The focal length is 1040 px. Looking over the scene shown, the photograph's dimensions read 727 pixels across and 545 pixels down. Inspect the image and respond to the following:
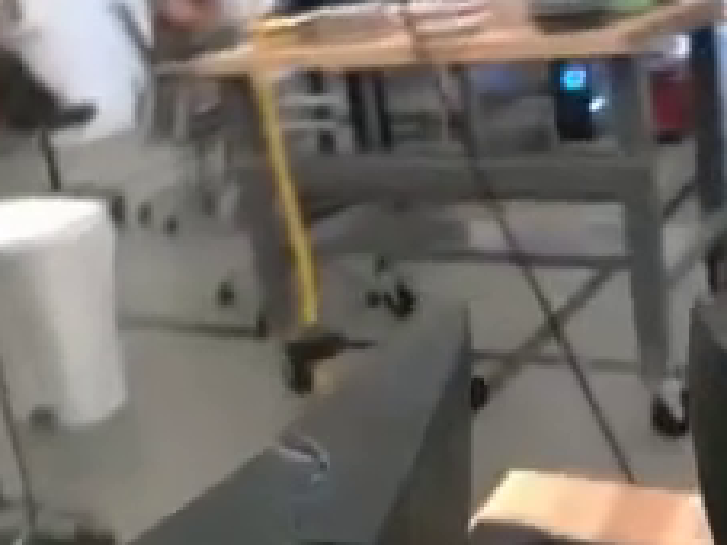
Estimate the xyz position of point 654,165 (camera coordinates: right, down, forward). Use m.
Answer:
(0.680, -0.249, 2.351)

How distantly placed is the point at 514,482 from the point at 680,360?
6.357ft

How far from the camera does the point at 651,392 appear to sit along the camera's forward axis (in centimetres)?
254.6

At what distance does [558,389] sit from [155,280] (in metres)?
1.909

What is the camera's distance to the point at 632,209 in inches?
93.17

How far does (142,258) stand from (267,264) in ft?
4.784

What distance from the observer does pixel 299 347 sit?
3226 millimetres

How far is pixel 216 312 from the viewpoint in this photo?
3766mm

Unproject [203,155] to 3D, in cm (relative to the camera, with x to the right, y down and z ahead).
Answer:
(-75.2, -56.7, 506.9)

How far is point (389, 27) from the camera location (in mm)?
2775

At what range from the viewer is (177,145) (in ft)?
16.676

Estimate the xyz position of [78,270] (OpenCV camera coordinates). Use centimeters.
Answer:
(-77.1, -1.1, 297.1)

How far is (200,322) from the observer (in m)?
3.748

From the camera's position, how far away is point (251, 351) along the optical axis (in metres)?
3.446

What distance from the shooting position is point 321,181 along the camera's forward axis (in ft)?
9.306
